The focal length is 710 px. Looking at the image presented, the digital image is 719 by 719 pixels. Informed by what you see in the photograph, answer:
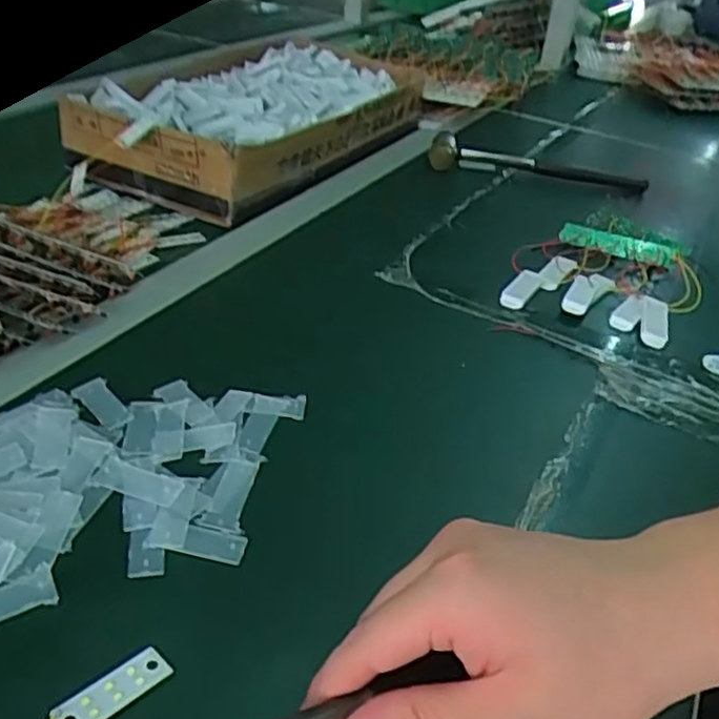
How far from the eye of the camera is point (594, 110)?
3.574 feet

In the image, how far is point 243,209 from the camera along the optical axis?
654 millimetres

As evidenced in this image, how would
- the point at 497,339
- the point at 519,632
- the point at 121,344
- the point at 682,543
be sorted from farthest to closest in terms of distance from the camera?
the point at 497,339, the point at 121,344, the point at 682,543, the point at 519,632

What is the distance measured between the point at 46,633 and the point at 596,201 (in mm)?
721

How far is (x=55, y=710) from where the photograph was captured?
0.908 ft

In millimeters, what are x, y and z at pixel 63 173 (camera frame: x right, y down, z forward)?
(-301, -189, 728)

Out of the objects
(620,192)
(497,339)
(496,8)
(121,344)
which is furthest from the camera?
(496,8)

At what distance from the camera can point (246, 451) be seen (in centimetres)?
40.7

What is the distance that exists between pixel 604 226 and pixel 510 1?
0.90 m

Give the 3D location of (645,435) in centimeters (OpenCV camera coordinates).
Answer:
(18.8, 5.0, 46.5)

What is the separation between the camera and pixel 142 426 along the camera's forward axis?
414 millimetres

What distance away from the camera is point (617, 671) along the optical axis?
22.1cm

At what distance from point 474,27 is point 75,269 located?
115.5 centimetres

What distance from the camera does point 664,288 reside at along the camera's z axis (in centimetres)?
63.6

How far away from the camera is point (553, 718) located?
21.8 cm

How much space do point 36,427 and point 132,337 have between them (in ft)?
0.37

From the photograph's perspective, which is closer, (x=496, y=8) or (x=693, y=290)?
(x=693, y=290)

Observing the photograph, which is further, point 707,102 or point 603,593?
point 707,102

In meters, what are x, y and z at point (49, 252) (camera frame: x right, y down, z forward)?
(-0.235, -0.081, 0.544)

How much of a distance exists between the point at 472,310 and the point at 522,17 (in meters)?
1.09

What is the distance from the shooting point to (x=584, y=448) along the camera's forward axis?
0.45 m

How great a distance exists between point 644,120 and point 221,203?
0.75 m
